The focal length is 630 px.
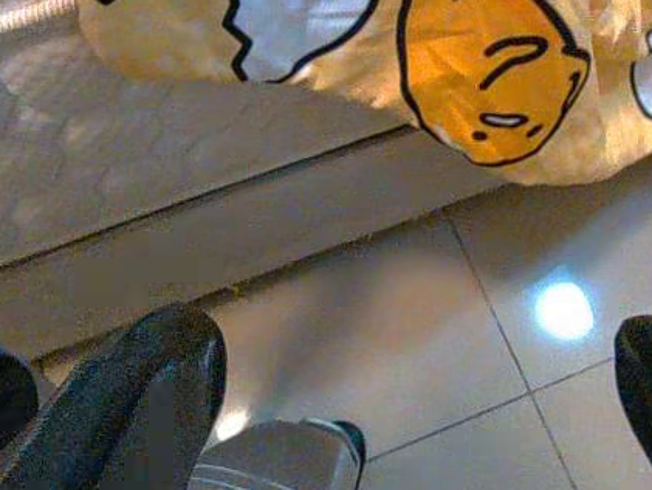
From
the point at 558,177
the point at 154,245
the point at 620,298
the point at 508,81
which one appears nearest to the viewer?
the point at 508,81

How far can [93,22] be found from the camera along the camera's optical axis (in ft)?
1.109

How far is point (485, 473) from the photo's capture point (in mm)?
677

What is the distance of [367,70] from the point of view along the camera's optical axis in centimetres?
41.6

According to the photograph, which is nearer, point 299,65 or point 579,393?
point 299,65

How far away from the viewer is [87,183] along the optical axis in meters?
0.482

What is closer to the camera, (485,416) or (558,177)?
(558,177)

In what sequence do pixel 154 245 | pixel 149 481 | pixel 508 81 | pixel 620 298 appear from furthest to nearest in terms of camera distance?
pixel 620 298 → pixel 154 245 → pixel 508 81 → pixel 149 481

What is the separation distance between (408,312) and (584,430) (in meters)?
0.241

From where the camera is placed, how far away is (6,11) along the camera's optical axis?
1.126ft

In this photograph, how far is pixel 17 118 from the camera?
0.402 metres

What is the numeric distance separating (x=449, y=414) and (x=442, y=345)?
0.079 metres

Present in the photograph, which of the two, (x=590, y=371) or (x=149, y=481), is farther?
(x=590, y=371)

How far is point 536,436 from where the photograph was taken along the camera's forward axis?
0.687 m

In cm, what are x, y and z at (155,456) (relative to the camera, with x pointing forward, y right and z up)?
(7.5, -2.0, -2.5)

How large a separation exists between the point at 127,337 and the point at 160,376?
0.035ft

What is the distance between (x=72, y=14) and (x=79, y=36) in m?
0.014

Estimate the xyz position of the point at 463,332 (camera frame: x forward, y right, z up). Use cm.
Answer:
(71.5, 15.9, -10.2)

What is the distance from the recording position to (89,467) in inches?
2.44

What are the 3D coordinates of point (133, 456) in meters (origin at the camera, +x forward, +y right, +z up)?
(0.069, -0.021, -0.023)

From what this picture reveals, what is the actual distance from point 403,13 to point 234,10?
0.333ft

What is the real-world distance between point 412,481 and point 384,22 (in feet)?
1.602

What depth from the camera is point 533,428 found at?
690 millimetres
